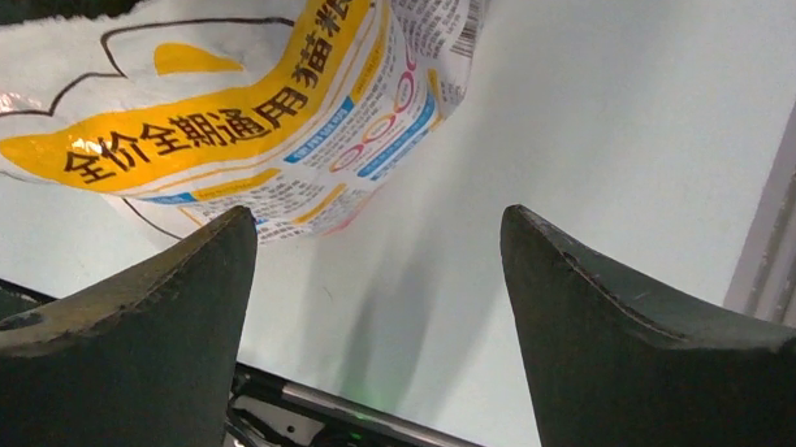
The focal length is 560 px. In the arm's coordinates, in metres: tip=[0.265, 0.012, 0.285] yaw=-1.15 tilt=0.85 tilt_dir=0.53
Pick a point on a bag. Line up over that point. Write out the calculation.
Bag: pixel (245, 89)
Spot straight below the gripper: (426, 155)
Gap right in the image ≈ -0.038 m
Gap up in the image ≈ 0.035 m
Image right, in the arm's axes = (cos(yaw), sin(yaw)) = (cos(-1.15), sin(-1.15)) = (0.408, -0.913)
Image up, in the arm's axes = (-sin(yaw), cos(yaw)) = (0.913, 0.408)
Move = gap right × image right + gap up × image up = -0.038 × (0.408, -0.913) + 0.035 × (0.913, 0.408) = (0.016, 0.049) m
Target = tip + move = (0.265, 0.012) + (0.016, 0.049) = (0.281, 0.061) m
Length of the move = √(0.016² + 0.049²) = 0.052 m
Already lined up (within 0.02 m)? 0.052 ≥ 0.02, so no
